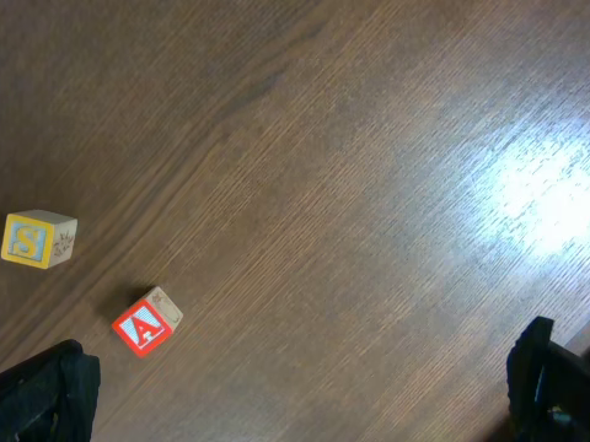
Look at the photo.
What's the camera depth reading for the surface at (33, 312)?
Options: 146.1cm | 49.1cm | 28.4cm | 84.7cm
28.4cm
What's the z-distance of the surface at (261, 138) from the camera?
Options: 5.8cm | 12.7cm | 27.8cm
27.8cm
what is distance of the surface at (353, 283) to the camera
Options: 29.5cm | 16.6cm | 52.6cm | 9.3cm
29.5cm
What depth does the camera see the surface at (557, 53) at?
Options: 28.3cm | 14.1cm
28.3cm
I want to know how far the surface at (175, 112) is from the camera.
Options: 57.6cm | 27.3cm | 18.8cm | 39.7cm
27.3cm
What's the depth to the surface at (224, 418)?
Options: 185.7cm | 55.4cm | 30.3cm | 101.5cm
30.3cm
How far is the surface at (175, 112) from the surface at (557, 53)?
Options: 13.0cm | 3.0cm | 6.2cm | 27.1cm
27.1cm
